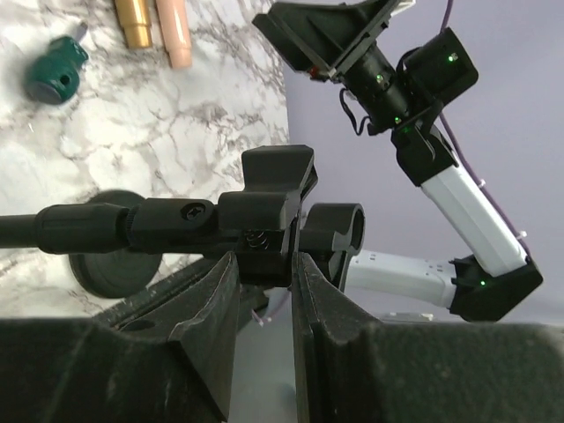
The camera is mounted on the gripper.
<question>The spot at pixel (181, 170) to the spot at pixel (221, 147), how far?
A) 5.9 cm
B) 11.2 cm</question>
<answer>B</answer>
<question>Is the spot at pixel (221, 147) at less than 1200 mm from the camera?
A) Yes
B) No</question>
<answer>A</answer>
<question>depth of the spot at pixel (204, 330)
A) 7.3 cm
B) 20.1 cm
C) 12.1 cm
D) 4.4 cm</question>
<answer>A</answer>
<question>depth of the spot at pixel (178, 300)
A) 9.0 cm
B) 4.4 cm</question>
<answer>A</answer>
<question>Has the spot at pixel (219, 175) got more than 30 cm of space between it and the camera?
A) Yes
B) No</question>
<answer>A</answer>
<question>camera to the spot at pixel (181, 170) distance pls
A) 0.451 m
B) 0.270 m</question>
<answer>A</answer>
